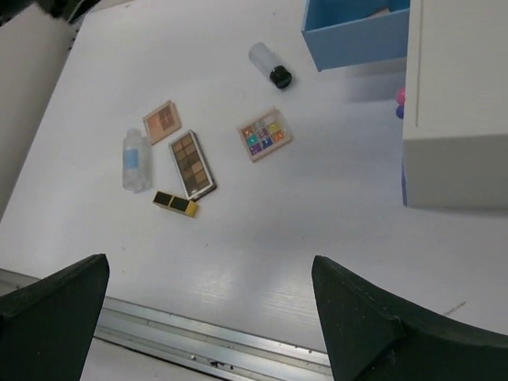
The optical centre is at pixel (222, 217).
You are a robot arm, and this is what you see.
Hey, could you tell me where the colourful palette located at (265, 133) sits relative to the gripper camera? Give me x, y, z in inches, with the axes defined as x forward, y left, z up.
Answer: [22.3, -2.7, 5.2]
